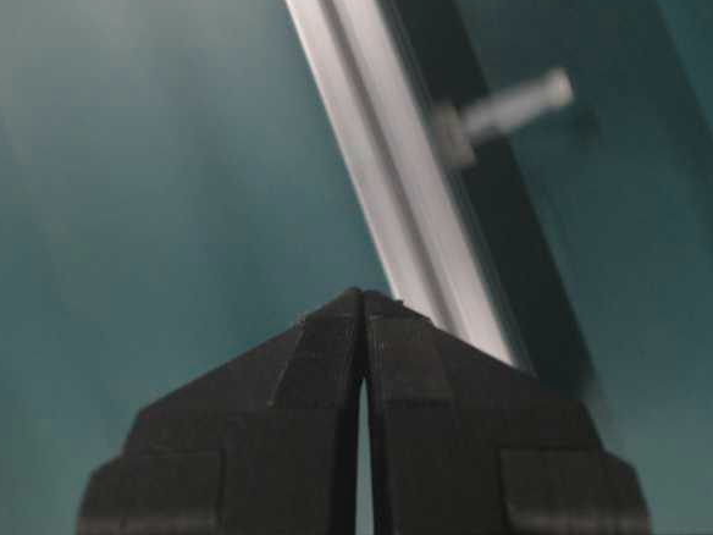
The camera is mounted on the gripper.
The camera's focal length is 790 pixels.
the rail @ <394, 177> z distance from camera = 25.9 centimeters
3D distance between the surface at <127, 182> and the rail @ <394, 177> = 14.3 centimeters
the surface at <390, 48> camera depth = 26.0 centimeters
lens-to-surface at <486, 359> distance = 10.7 centimeters
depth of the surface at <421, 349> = 11.2 centimeters
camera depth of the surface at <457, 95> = 31.0 centimeters
